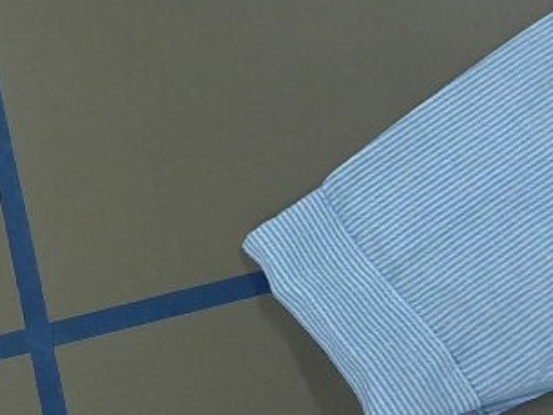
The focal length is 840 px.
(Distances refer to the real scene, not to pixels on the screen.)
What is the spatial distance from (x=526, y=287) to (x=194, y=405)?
0.14m

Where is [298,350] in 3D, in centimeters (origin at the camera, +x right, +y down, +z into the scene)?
(0.9, 5.9, 35.8)

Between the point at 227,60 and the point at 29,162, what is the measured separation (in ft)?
0.32

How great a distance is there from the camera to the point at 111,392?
0.35m

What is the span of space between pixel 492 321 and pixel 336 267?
6.6 centimetres

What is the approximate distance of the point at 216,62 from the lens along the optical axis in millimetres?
371

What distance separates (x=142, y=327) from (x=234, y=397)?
0.157 feet

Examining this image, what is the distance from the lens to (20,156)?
1.175 feet

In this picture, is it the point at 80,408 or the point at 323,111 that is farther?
the point at 323,111

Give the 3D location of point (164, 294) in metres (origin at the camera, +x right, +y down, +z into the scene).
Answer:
(-0.047, 0.037, 0.356)

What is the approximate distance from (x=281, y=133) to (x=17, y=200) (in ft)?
0.39

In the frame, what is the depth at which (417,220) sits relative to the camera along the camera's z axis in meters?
0.37

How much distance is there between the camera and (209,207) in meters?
0.36

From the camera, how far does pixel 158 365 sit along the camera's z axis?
352mm

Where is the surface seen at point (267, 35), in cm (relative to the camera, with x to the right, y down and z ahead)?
(-0.4, -7.7, 37.5)

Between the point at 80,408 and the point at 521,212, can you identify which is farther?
the point at 521,212

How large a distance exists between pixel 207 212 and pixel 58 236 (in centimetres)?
6.5

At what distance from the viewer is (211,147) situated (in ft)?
1.20

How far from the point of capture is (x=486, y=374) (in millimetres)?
355

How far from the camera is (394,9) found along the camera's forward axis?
1.252 feet
